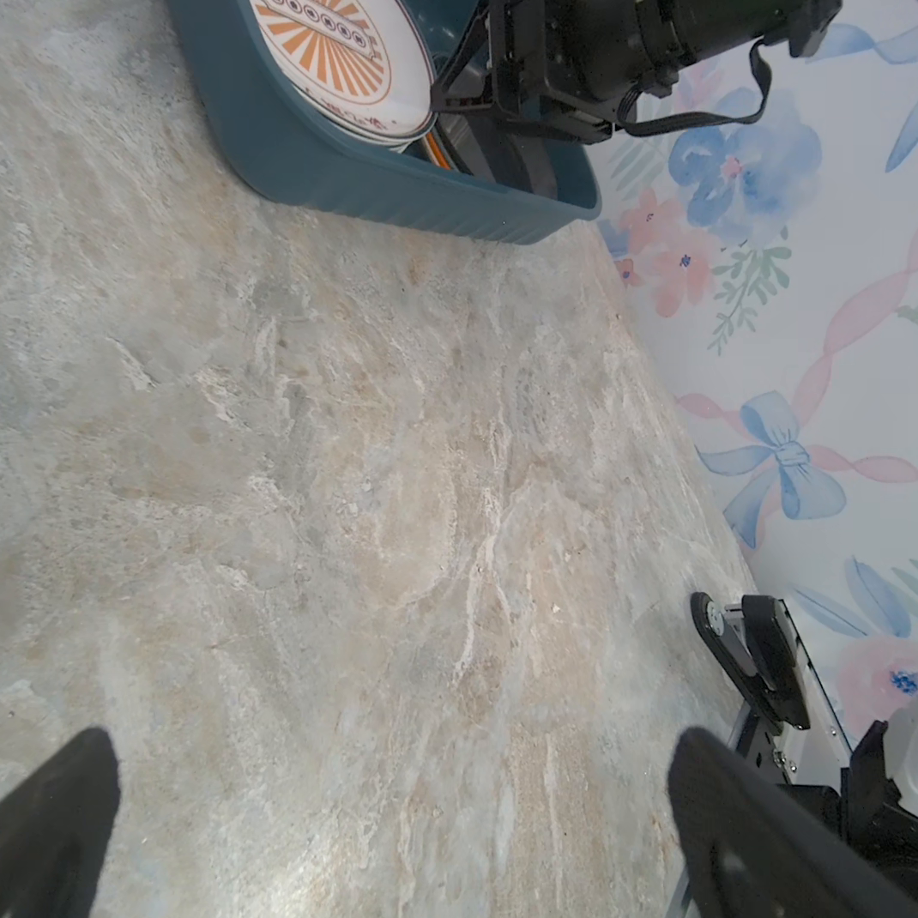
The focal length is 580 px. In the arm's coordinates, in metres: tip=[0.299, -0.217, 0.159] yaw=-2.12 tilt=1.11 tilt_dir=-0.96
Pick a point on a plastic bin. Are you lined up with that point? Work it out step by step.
Plastic bin: pixel (290, 154)
Going straight down, the gripper lands at: (114, 765)
Gap right in the image ≈ 0.013 m
Gap up in the image ≈ 0.249 m
Image right, in the arm's axes = (cos(yaw), sin(yaw)) = (cos(-2.12), sin(-2.12)) = (-0.522, -0.853)
Image up, in the arm's axes = (-sin(yaw), cos(yaw)) = (0.853, -0.522)
Move = gap right × image right + gap up × image up = 0.013 × (-0.522, -0.853) + 0.249 × (0.853, -0.522) = (0.206, -0.141) m
Target = tip + move = (0.299, -0.217) + (0.206, -0.141) = (0.505, -0.358) m
Distance to move = √(0.206² + (-0.141)²) = 0.250 m
Lined up (within 0.02 m)? 0.250 ≥ 0.02, so no
